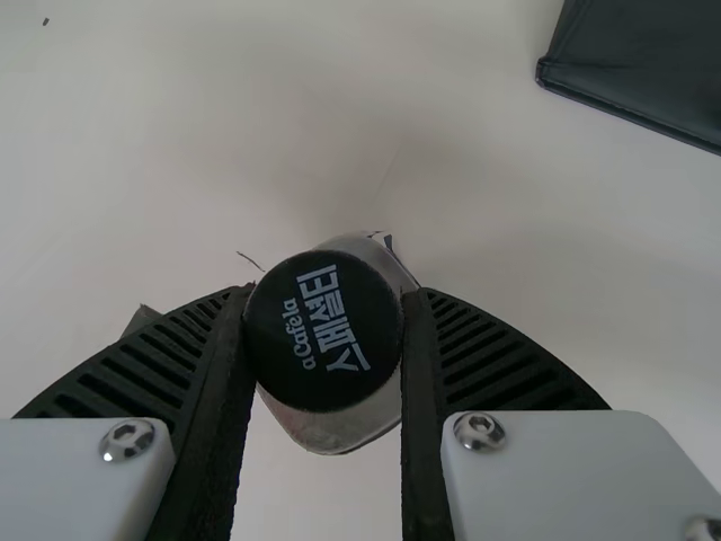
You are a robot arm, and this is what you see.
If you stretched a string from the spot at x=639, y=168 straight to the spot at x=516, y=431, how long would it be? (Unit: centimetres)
about 27.6 centimetres
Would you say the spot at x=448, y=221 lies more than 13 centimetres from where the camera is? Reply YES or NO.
YES
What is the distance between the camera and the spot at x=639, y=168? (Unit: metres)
about 0.276 metres
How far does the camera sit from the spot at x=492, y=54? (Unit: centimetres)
about 30.0 centimetres
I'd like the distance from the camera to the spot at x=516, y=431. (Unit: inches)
about 2.5 inches
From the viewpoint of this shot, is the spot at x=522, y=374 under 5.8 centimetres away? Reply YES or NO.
NO
